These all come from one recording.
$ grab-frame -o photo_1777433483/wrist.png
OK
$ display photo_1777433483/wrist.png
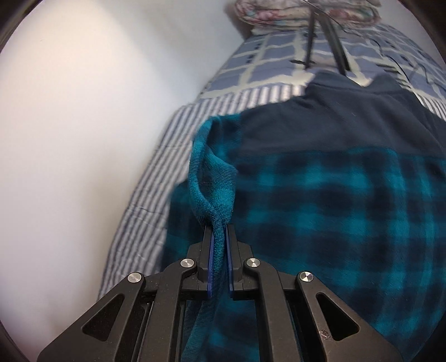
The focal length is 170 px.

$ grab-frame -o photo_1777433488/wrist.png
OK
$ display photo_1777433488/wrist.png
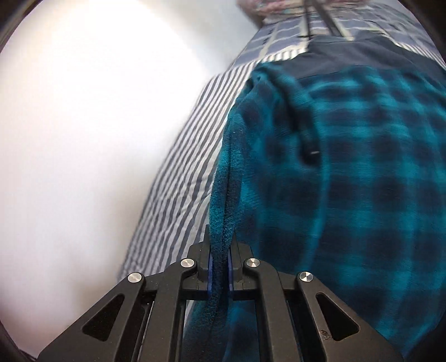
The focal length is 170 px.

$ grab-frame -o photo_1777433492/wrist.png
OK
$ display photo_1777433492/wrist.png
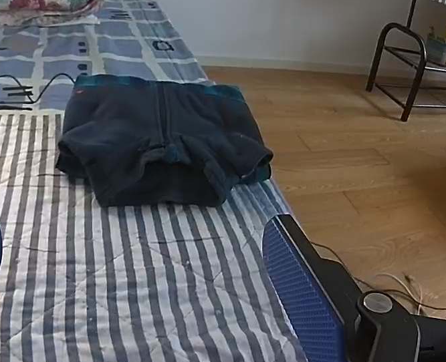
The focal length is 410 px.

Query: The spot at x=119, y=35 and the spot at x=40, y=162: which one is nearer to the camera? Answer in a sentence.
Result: When the spot at x=119, y=35 and the spot at x=40, y=162 are compared by distance to the camera, the closer is the spot at x=40, y=162.
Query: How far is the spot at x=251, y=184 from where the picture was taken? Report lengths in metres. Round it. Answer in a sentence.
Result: The estimated depth of the spot at x=251, y=184 from the camera is 0.63 m.
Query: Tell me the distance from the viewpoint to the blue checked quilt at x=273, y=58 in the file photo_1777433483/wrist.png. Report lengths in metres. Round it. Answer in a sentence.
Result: The blue checked quilt at x=273, y=58 in the file photo_1777433483/wrist.png is at a depth of 0.41 m.
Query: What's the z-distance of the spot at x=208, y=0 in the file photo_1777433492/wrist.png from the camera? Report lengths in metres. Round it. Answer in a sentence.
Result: The spot at x=208, y=0 in the file photo_1777433492/wrist.png is at a depth of 1.78 m.
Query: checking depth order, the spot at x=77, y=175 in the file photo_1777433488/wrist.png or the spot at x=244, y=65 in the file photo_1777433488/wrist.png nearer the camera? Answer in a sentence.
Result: Between the spot at x=77, y=175 in the file photo_1777433488/wrist.png and the spot at x=244, y=65 in the file photo_1777433488/wrist.png, the lens is nearest to the spot at x=77, y=175 in the file photo_1777433488/wrist.png.
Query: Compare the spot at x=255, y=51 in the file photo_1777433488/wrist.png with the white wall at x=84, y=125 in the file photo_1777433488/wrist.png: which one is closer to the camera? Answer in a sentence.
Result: In the depth comparison of the spot at x=255, y=51 in the file photo_1777433488/wrist.png and the white wall at x=84, y=125 in the file photo_1777433488/wrist.png, the closer one is the white wall at x=84, y=125 in the file photo_1777433488/wrist.png.
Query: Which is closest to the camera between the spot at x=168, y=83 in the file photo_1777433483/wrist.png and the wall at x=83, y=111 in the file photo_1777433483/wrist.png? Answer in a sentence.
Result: Comparing how far the spot at x=168, y=83 in the file photo_1777433483/wrist.png and the wall at x=83, y=111 in the file photo_1777433483/wrist.png are from the camera, the nearer is the wall at x=83, y=111 in the file photo_1777433483/wrist.png.
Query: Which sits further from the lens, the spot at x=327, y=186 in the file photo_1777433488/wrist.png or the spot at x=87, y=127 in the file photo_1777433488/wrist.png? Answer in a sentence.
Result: When the spot at x=87, y=127 in the file photo_1777433488/wrist.png and the spot at x=327, y=186 in the file photo_1777433488/wrist.png are compared by camera distance, the farther is the spot at x=87, y=127 in the file photo_1777433488/wrist.png.
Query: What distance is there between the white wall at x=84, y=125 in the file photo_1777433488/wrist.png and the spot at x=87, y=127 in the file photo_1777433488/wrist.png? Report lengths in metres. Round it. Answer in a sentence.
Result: Measured in 3D, the distance from the white wall at x=84, y=125 in the file photo_1777433488/wrist.png to the spot at x=87, y=127 in the file photo_1777433488/wrist.png is 0.01 m.
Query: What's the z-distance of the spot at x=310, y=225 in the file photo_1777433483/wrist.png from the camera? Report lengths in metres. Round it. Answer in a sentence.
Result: Along the camera's viewing axis, the spot at x=310, y=225 in the file photo_1777433483/wrist.png is 0.15 m out.
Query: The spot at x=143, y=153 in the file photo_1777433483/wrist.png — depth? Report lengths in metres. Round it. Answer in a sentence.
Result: Seen from the camera, the spot at x=143, y=153 in the file photo_1777433483/wrist.png lies at a depth of 0.40 m.
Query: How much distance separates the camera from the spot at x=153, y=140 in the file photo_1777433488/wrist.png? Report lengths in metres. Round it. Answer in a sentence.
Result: Along the camera's viewing axis, the spot at x=153, y=140 in the file photo_1777433488/wrist.png is 0.48 m out.
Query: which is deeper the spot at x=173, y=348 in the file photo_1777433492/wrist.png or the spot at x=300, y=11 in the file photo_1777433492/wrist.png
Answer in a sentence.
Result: Looking at the spot at x=173, y=348 in the file photo_1777433492/wrist.png and the spot at x=300, y=11 in the file photo_1777433492/wrist.png, the one further back is the spot at x=300, y=11 in the file photo_1777433492/wrist.png.
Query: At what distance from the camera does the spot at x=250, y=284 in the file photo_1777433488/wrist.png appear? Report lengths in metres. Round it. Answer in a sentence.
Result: The z-distance from the camera to the spot at x=250, y=284 in the file photo_1777433488/wrist.png is 0.07 m.
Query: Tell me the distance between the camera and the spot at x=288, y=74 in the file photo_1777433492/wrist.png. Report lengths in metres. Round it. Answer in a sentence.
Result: From the lens, the spot at x=288, y=74 in the file photo_1777433492/wrist.png is about 2.10 m away.
